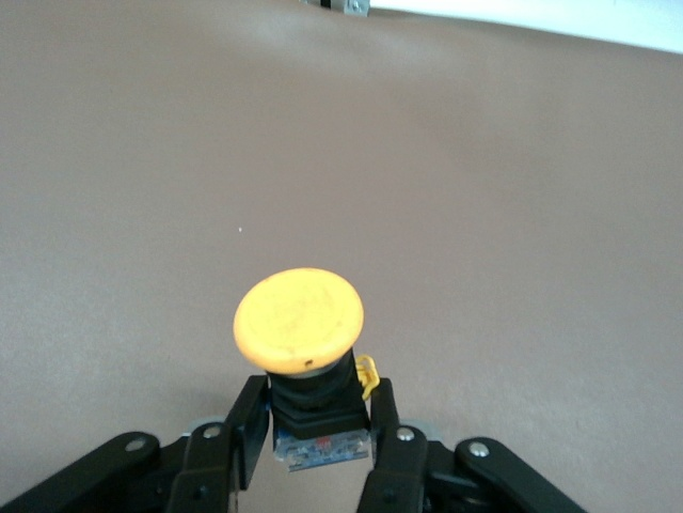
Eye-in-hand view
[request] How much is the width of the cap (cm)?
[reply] 4
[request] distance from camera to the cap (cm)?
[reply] 12
